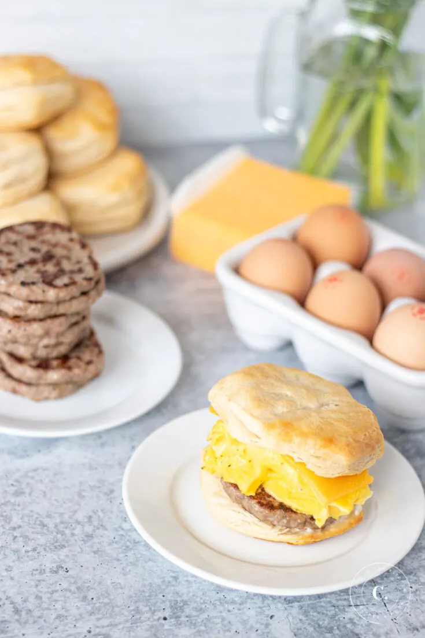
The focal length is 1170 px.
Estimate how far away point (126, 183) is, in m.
0.815
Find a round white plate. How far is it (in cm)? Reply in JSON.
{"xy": [140, 235], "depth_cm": 84.1}
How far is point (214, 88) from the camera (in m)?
1.020
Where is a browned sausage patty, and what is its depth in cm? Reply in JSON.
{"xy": [270, 508], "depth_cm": 58.6}
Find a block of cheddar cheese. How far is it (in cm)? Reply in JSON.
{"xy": [240, 205], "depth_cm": 84.4}
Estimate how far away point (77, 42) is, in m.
0.955
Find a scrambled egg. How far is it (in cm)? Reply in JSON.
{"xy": [283, 478], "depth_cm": 58.6}
